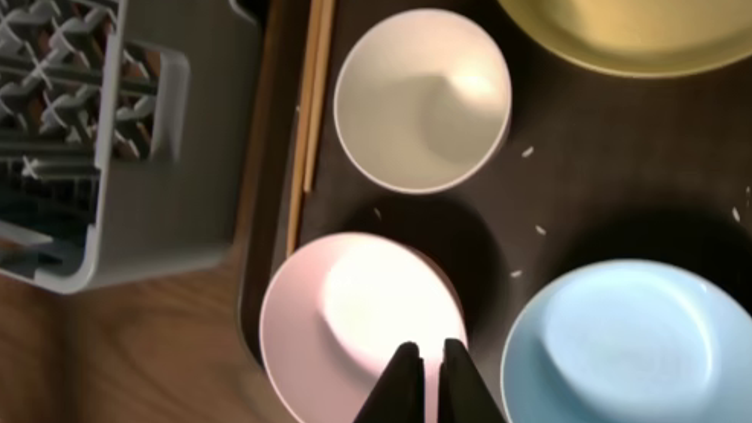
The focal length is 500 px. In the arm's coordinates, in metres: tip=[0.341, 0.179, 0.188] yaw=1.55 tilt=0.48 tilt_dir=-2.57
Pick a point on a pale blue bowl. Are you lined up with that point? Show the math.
Pale blue bowl: pixel (639, 379)
Where the gripper would land: (520, 252)
Offset right in the image ~ 0.065 m
Offset up in the image ~ -0.066 m
Image right, in the arm's axes = (cos(yaw), sin(yaw)) = (cos(1.55), sin(1.55)) = (0.021, 1.000)
Image up, in the arm's axes = (-sin(yaw), cos(yaw)) = (-1.000, 0.021)
Move = offset right * image right + offset up * image up = 0.065 * (0.021, 1.000) + (-0.066) * (-1.000, 0.021) = (0.067, 0.064) m
Goal = tip + move = (0.341, 0.179) + (0.067, 0.064) = (0.408, 0.243) m
Distance to move = sqrt(0.067**2 + 0.064**2) = 0.093 m
Lined up (within 0.02 m)? 0.093 >= 0.02, so no
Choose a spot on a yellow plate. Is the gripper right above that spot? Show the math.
Yellow plate: pixel (650, 3)
Where the gripper would land: (520, 252)
Offset right in the image ~ 0.065 m
Offset up in the image ~ 0.132 m
Image right, in the arm's axes = (cos(yaw), sin(yaw)) = (cos(1.55), sin(1.55)) = (0.021, 1.000)
Image up, in the arm's axes = (-sin(yaw), cos(yaw)) = (-1.000, 0.021)
Move = offset right * image right + offset up * image up = 0.065 * (0.021, 1.000) + 0.132 * (-1.000, 0.021) = (-0.131, 0.068) m
Goal = tip + move = (0.341, 0.179) + (-0.131, 0.068) = (0.210, 0.247) m
Distance to move = sqrt((-0.131)**2 + 0.068**2) = 0.148 m
Lined up (within 0.02 m)? 0.148 >= 0.02, so no
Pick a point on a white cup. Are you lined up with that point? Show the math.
White cup: pixel (423, 81)
Where the gripper would land: (520, 252)
Offset right in the image ~ -0.053 m
Offset up in the image ~ 0.095 m
Image right, in the arm's axes = (cos(yaw), sin(yaw)) = (cos(1.55), sin(1.55)) = (0.021, 1.000)
Image up, in the arm's axes = (-sin(yaw), cos(yaw)) = (-1.000, 0.021)
Move = offset right * image right + offset up * image up = -0.053 * (0.021, 1.000) + 0.095 * (-1.000, 0.021) = (-0.096, -0.051) m
Goal = tip + move = (0.341, 0.179) + (-0.096, -0.051) = (0.245, 0.128) m
Distance to move = sqrt((-0.096)**2 + (-0.051)**2) = 0.109 m
Lined up (within 0.02 m)? 0.109 >= 0.02, so no
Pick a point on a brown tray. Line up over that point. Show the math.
Brown tray: pixel (658, 148)
Where the gripper would land: (520, 252)
Offset right in the image ~ 0.071 m
Offset up in the image ~ 0.057 m
Image right, in the arm's axes = (cos(yaw), sin(yaw)) = (cos(1.55), sin(1.55)) = (0.021, 1.000)
Image up, in the arm's axes = (-sin(yaw), cos(yaw)) = (-1.000, 0.021)
Move = offset right * image right + offset up * image up = 0.071 * (0.021, 1.000) + 0.057 * (-1.000, 0.021) = (-0.056, 0.072) m
Goal = tip + move = (0.341, 0.179) + (-0.056, 0.072) = (0.285, 0.251) m
Distance to move = sqrt((-0.056)**2 + 0.072**2) = 0.091 m
Lined up already (within 0.02 m)? 0.091 >= 0.02, so no
